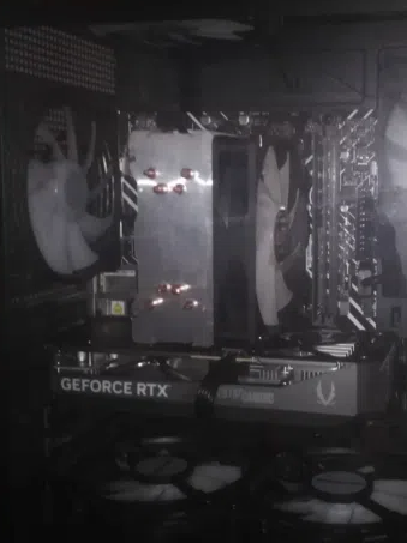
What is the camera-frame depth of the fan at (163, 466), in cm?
52.7
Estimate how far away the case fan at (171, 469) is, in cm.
52.7
